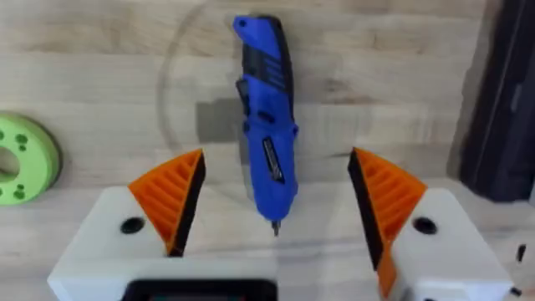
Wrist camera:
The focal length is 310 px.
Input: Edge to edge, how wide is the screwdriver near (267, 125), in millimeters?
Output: It's about 49 millimeters across.
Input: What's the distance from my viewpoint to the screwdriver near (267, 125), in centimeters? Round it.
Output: Close to 29 centimeters.
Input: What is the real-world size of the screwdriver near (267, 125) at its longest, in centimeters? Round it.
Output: My estimate is 21 centimeters.
